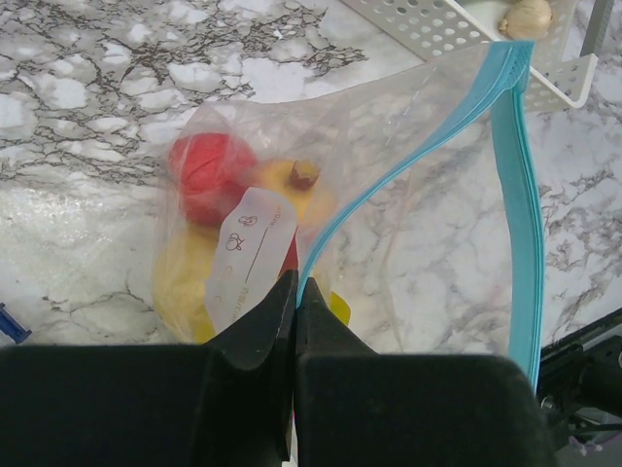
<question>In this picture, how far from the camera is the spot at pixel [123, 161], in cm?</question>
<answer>28.4 centimeters</answer>
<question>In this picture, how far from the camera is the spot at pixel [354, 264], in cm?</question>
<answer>37.3 centimeters</answer>
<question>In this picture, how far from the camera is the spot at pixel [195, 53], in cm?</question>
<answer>30.1 centimeters</answer>
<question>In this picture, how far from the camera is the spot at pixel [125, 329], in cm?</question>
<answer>29.0 centimeters</answer>
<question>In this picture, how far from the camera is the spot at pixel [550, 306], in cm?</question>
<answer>50.7 centimeters</answer>
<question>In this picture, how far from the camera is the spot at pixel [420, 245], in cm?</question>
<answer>40.7 centimeters</answer>
